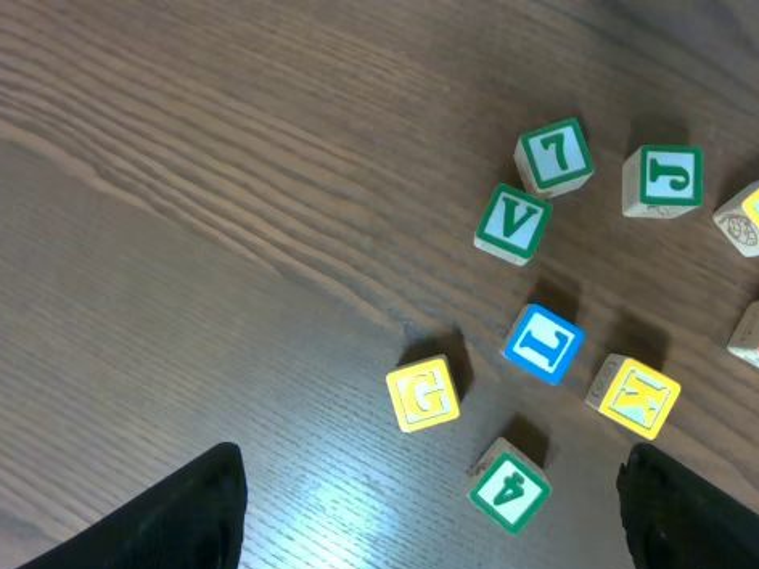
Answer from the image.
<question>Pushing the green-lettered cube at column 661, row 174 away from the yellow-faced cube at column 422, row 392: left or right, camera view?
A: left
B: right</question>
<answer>B</answer>
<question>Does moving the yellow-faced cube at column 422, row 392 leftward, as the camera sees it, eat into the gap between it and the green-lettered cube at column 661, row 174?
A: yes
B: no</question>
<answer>B</answer>
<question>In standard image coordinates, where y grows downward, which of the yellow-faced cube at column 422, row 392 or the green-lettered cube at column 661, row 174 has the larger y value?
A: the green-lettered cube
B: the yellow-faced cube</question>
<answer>B</answer>
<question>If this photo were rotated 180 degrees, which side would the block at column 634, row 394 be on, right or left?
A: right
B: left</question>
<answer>B</answer>
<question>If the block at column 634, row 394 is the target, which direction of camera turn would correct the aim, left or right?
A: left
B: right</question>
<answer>B</answer>
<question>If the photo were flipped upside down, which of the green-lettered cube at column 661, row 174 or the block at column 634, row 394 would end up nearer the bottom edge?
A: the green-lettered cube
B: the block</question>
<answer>A</answer>
